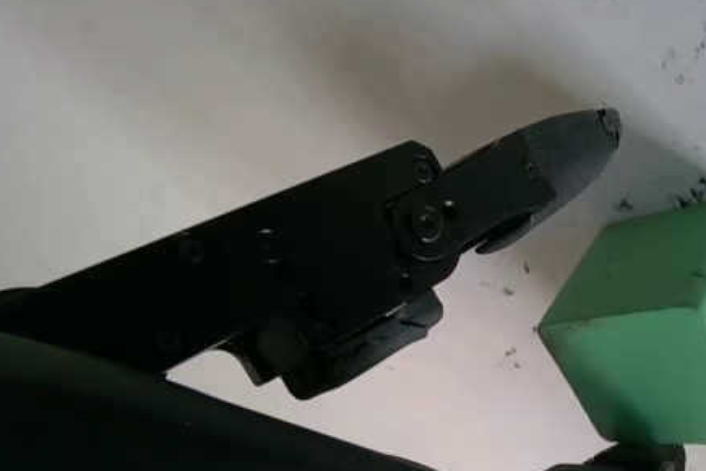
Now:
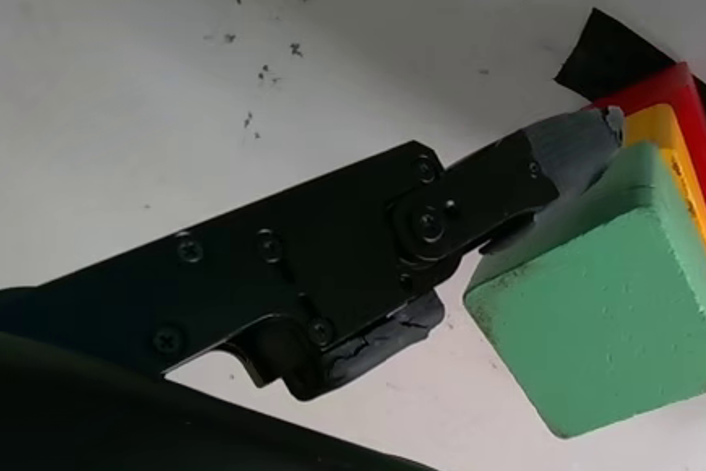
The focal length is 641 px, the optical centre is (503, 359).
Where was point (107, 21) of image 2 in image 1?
hidden
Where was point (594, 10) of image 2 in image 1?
out of view
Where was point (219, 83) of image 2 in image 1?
[483, 319]
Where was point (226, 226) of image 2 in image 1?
on the gripper
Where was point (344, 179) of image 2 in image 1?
on the gripper
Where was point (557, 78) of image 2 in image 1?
out of view
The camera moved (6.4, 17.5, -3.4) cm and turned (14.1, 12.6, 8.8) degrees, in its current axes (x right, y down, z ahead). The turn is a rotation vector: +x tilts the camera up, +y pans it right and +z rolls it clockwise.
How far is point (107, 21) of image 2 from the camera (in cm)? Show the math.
In image 1: hidden, so can't triangulate
Depth by eye ≈ 27.8 cm
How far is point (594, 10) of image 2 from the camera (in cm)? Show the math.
In image 1: out of view, so can't triangulate
Depth by eye ≈ 23.5 cm
